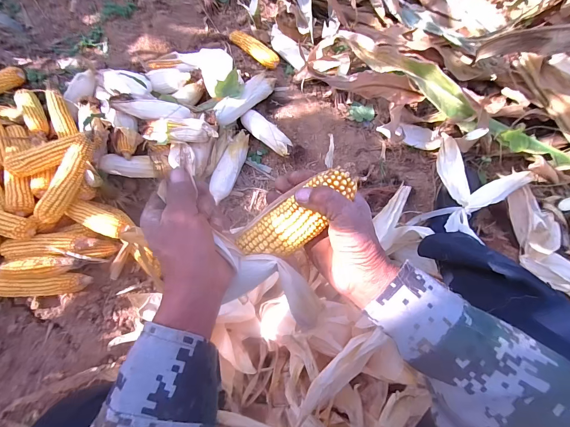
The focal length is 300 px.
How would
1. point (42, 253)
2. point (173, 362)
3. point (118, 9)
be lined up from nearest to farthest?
point (173, 362) < point (42, 253) < point (118, 9)

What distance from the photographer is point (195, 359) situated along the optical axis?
250 mm

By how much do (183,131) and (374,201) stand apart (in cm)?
52.9

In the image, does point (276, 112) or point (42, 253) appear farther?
point (276, 112)

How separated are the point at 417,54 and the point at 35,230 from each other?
1.162 meters

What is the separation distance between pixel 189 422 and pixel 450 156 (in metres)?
0.802

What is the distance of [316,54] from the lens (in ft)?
2.842

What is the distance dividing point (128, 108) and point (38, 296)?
21.30 inches

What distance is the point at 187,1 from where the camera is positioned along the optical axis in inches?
40.40

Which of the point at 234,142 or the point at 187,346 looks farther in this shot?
the point at 234,142

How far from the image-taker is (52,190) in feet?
2.282

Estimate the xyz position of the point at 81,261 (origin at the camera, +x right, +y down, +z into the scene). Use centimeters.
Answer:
(-50.4, 11.9, 73.3)

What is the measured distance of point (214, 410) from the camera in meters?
0.262

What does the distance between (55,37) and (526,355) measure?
4.878 ft

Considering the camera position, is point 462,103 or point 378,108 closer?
point 462,103

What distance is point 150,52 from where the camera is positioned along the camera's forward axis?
0.964 metres

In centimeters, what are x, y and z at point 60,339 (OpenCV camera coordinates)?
(-54.5, 30.7, 72.1)

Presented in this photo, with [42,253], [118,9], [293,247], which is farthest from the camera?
[118,9]

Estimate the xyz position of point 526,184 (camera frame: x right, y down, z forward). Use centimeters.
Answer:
(59.1, -7.2, 72.6)

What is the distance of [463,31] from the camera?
0.882 metres

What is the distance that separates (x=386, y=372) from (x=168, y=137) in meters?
0.739

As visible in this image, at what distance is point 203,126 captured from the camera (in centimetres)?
76.5

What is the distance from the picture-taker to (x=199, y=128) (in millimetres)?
763
